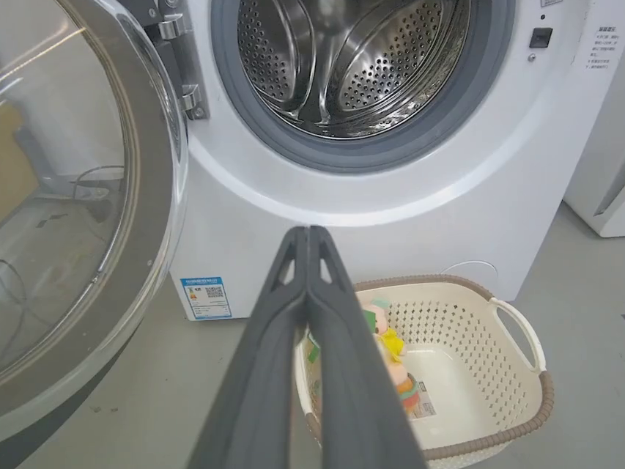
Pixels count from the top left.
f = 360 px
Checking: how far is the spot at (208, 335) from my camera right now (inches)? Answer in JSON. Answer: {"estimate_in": 26.6}
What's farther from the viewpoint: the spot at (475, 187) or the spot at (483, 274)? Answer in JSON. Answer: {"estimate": "spot at (483, 274)"}
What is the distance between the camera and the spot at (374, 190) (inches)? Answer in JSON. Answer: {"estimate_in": 20.2}
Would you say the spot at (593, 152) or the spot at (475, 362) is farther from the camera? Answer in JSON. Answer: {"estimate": "spot at (593, 152)"}
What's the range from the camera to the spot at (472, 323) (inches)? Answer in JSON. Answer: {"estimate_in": 22.0}
